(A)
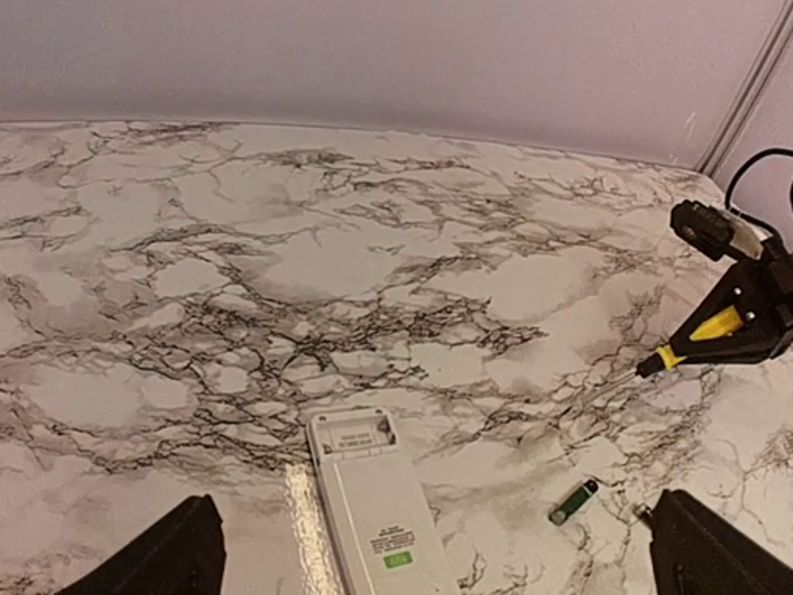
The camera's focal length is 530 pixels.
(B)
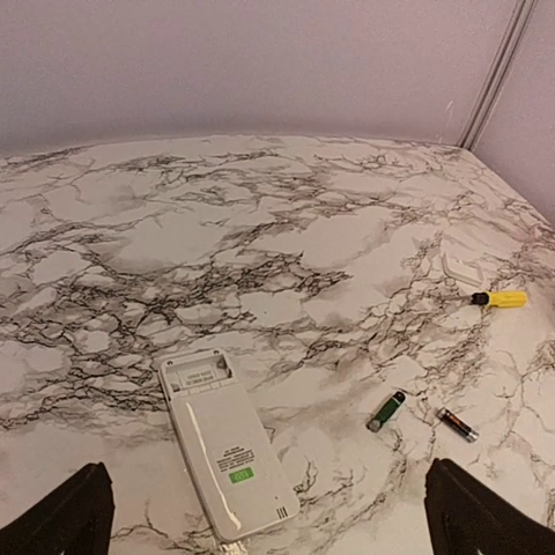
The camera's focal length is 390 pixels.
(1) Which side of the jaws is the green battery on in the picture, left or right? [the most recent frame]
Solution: right
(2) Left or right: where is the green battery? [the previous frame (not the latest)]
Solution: right
